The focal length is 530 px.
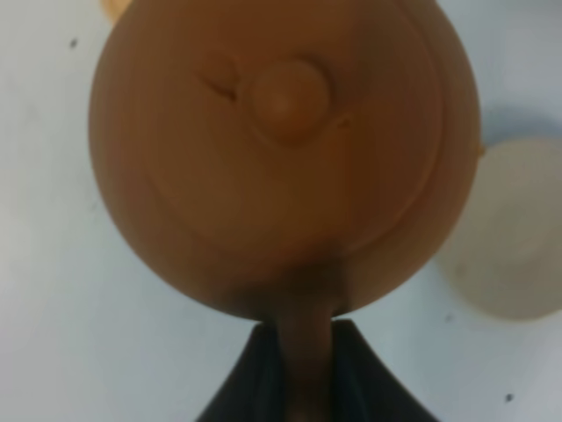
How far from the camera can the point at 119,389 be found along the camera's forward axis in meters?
0.290

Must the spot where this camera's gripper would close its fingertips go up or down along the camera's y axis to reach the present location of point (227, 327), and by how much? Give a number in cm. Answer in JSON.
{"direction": "down", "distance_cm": 3.2}

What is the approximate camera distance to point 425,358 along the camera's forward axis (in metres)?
0.316

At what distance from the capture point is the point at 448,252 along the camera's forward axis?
306mm

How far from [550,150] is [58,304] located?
284mm

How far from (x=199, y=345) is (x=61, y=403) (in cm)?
7.9

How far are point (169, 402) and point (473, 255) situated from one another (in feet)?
0.628

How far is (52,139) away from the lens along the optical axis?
268mm

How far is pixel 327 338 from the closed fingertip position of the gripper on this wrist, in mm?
17

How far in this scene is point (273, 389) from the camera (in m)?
0.094

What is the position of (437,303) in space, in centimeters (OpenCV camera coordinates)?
(9.3, 5.2, 31.3)

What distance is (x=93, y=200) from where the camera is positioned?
10.82 inches

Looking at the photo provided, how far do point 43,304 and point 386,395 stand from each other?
240 mm

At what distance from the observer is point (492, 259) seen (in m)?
0.309

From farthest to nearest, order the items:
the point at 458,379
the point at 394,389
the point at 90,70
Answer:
the point at 458,379 → the point at 90,70 → the point at 394,389

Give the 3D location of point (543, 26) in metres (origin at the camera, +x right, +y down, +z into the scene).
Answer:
(0.148, -0.105, 0.299)

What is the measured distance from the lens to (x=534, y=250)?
310 millimetres

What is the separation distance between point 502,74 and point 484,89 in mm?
13

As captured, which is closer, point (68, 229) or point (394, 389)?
point (394, 389)

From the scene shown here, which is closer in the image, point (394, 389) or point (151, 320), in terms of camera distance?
point (394, 389)

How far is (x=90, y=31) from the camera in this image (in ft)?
0.869

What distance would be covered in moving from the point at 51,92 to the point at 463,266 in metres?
0.242

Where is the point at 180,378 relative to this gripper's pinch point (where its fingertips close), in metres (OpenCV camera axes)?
(-0.059, 0.060, 0.175)

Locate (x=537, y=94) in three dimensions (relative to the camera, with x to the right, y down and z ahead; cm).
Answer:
(14.7, -6.8, 30.4)

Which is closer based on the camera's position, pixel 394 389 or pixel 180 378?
pixel 394 389

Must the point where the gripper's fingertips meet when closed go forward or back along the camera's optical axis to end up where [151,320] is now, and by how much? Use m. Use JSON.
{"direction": "forward", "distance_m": 0.168}

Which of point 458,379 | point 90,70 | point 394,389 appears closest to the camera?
point 394,389
